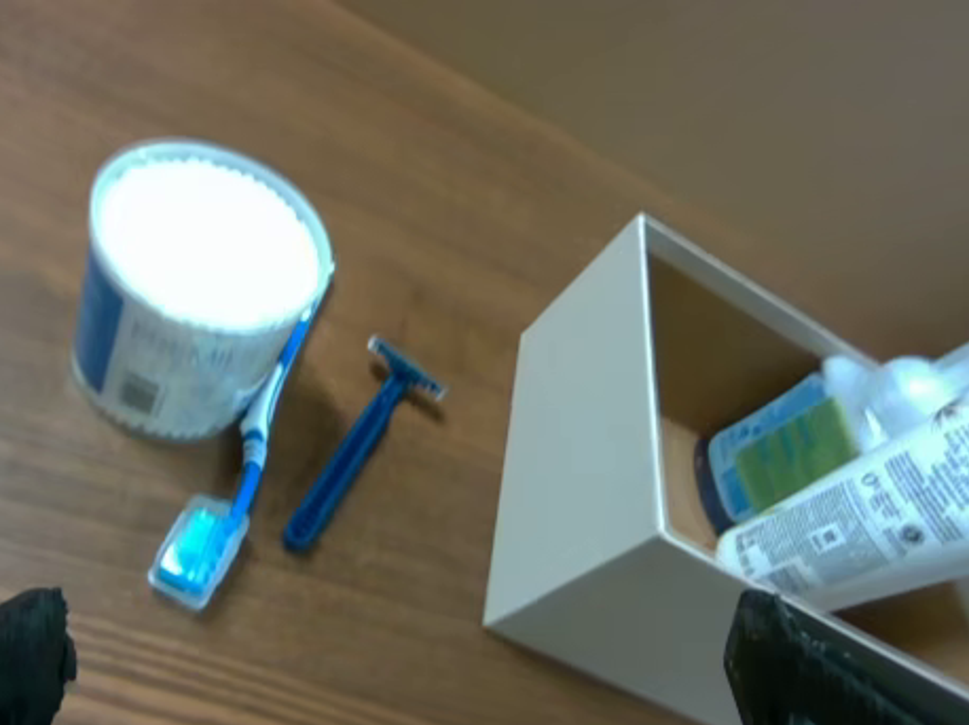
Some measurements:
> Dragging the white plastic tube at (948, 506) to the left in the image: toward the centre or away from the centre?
Toward the centre.
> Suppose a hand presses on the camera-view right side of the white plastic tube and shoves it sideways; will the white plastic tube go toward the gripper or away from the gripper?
Toward the gripper.
